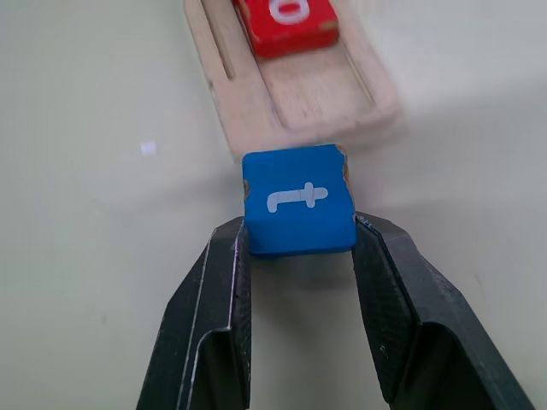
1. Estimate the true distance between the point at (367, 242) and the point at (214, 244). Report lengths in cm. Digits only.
3.7
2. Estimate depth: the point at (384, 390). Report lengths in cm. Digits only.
7.2
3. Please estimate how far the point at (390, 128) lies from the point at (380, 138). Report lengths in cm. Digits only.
0.5
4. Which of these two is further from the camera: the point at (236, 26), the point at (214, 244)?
point at (236, 26)
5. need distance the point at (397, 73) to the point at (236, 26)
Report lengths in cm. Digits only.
6.4
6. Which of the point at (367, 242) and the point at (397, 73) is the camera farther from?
point at (397, 73)
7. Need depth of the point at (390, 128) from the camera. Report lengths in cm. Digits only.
11.9
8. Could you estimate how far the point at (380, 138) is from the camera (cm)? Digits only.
11.8
